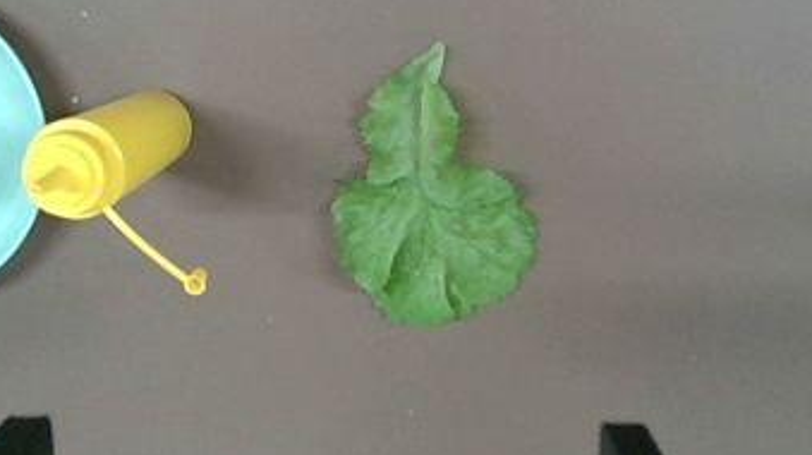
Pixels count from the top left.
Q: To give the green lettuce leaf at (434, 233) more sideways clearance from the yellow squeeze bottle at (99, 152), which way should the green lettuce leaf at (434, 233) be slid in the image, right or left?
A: Right
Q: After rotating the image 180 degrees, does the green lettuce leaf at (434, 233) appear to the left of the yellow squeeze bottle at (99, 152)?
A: Yes
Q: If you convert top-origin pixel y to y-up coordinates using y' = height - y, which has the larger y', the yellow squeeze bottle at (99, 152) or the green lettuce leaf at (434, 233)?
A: The yellow squeeze bottle
